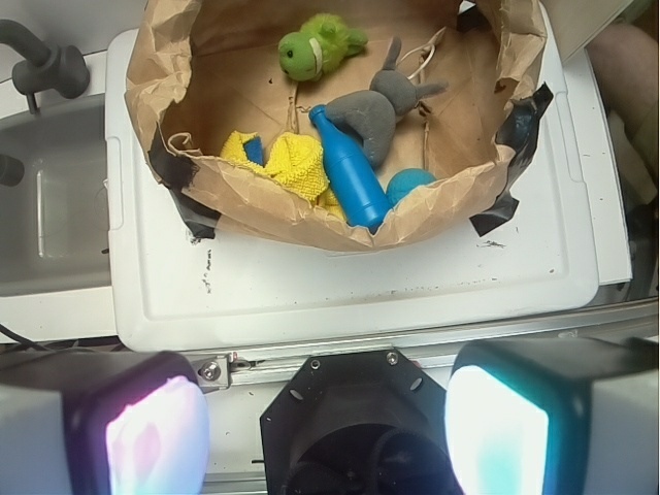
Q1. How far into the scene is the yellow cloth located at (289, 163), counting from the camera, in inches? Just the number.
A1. 9.6

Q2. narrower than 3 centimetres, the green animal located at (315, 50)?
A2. Nope.

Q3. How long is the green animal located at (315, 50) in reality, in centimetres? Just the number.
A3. 6.2

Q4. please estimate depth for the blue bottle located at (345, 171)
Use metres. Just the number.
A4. 0.249

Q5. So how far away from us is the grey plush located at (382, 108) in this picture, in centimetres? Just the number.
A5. 24.6

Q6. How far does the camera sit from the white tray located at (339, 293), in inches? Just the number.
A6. 10.6

